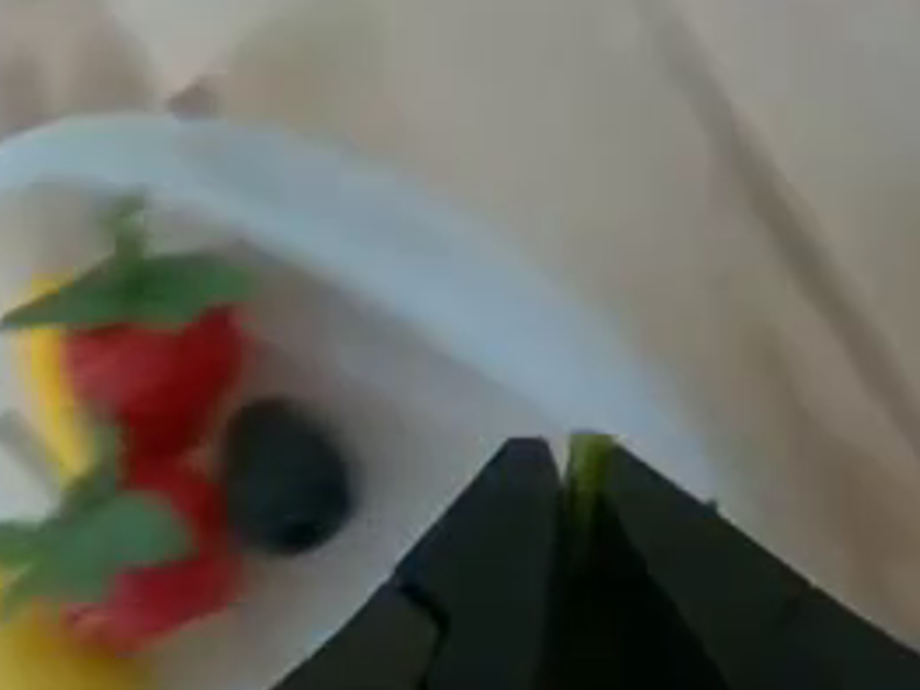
Does the dark ball fall short of being as close to the camera as the green leaf?
yes
If the camera faces along -z, as in OpenGL, which would have the smaller z coordinate, the green leaf or the dark ball?
the dark ball
Hooking the dark ball and towing it leftward across the picture would take it which way, away from the centre or toward the centre?
away from the centre
If the green leaf were turned to face the dark ball, would it be facing to the left or right in the photo?
left
